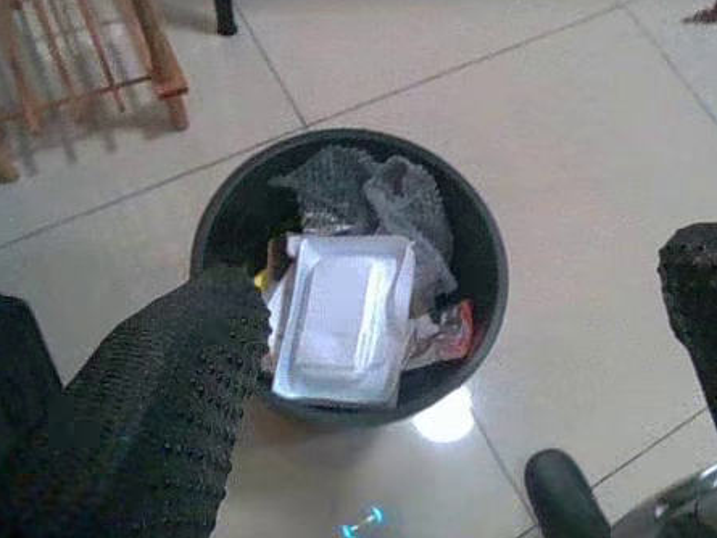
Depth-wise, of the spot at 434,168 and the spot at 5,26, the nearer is the spot at 434,168.
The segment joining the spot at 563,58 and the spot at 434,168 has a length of 18.3 inches.
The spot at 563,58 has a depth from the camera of 35.4 inches.
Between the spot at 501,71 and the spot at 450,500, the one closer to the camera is the spot at 450,500.
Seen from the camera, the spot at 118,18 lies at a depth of 33.8 inches.
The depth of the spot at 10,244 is 29.5 inches.
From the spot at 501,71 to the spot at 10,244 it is 25.4 inches.
